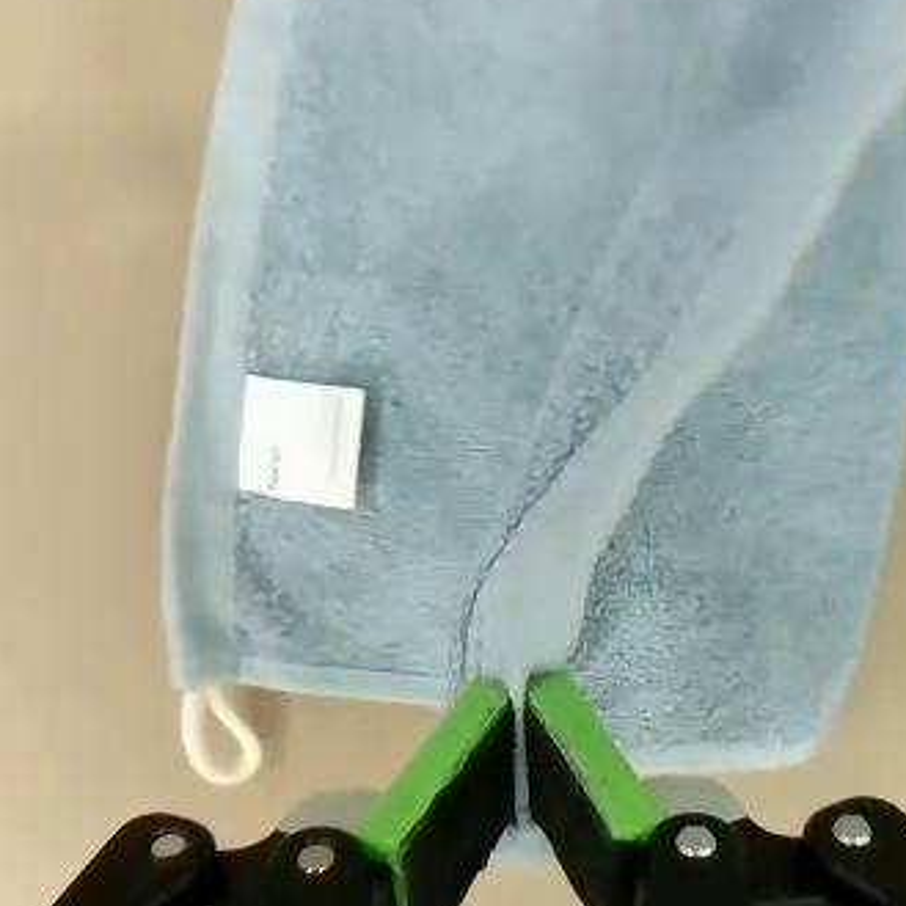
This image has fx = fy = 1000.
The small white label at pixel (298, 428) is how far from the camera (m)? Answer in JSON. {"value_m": 0.256}
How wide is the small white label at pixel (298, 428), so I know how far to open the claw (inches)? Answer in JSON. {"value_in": 1.2}
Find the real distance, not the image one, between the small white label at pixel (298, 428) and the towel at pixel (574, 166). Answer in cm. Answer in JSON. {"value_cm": 9.8}
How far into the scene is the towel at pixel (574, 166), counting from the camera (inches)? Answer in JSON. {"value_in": 9.7}
